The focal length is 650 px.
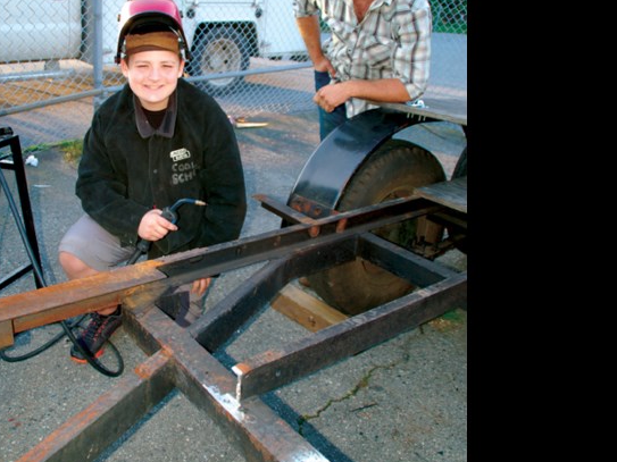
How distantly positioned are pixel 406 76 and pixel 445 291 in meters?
1.59

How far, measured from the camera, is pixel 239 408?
149 centimetres

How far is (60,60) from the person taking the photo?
7610mm

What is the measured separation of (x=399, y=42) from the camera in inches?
137

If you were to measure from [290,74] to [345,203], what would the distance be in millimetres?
9902

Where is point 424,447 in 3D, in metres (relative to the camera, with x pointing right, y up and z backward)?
(0.46, -0.87, -2.75)

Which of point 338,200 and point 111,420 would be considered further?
point 338,200

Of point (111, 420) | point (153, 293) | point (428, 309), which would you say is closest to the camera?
point (111, 420)

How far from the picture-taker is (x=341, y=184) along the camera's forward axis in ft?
9.80

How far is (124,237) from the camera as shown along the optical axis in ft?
8.65

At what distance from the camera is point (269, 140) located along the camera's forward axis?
7699 millimetres

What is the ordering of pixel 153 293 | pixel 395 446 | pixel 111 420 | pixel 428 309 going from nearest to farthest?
pixel 111 420 < pixel 153 293 < pixel 428 309 < pixel 395 446

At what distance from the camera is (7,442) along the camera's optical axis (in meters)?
2.49

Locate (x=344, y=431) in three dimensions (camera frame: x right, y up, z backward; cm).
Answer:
(14, -83, -279)

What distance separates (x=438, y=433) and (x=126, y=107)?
1901mm

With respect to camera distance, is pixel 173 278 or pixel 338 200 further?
pixel 338 200

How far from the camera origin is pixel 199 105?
278 centimetres

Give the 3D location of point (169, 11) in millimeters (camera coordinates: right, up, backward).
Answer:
(-530, 846, -2421)

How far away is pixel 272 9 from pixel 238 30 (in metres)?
0.67

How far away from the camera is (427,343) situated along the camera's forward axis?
139 inches

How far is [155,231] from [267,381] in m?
1.05

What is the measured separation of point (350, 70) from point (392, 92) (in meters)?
0.38

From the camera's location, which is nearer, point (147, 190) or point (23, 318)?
point (23, 318)
